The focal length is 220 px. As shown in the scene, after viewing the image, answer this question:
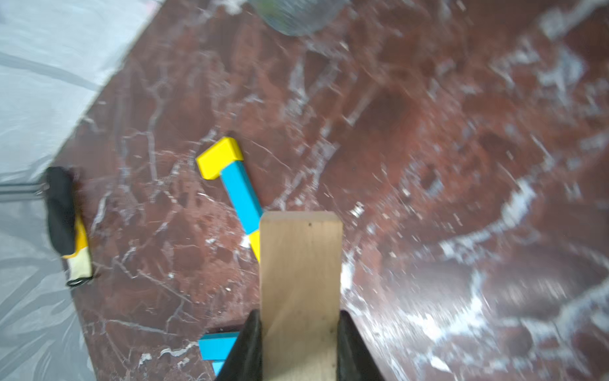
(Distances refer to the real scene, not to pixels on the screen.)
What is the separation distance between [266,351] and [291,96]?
24.7 centimetres

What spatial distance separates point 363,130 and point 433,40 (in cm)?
9.5

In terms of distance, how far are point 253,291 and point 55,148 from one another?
58.3cm

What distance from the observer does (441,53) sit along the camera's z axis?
0.210 meters

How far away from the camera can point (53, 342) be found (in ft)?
1.635

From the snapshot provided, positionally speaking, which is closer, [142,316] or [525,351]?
[525,351]

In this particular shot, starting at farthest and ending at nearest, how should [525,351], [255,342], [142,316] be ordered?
[142,316]
[525,351]
[255,342]

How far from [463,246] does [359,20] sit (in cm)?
23.3

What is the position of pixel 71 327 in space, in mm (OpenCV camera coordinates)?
(-574, 314, 526)

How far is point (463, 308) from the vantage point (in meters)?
0.214

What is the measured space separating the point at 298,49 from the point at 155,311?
468mm

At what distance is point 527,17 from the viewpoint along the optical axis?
18.6cm

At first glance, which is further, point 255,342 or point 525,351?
point 525,351

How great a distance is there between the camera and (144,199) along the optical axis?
391mm

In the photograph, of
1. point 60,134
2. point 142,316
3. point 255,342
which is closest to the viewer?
point 255,342

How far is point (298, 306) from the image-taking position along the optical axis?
0.081 metres

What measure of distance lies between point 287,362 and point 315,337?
0.044 feet

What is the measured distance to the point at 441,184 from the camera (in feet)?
0.708

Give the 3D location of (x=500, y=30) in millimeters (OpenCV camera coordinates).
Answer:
(165, -126, 193)

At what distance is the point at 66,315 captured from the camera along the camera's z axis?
0.529 m

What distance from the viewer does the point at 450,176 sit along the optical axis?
213 millimetres

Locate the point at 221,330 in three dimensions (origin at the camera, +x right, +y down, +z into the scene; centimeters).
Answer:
(-12.8, 20.0, 33.7)

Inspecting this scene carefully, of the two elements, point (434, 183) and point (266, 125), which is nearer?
point (434, 183)
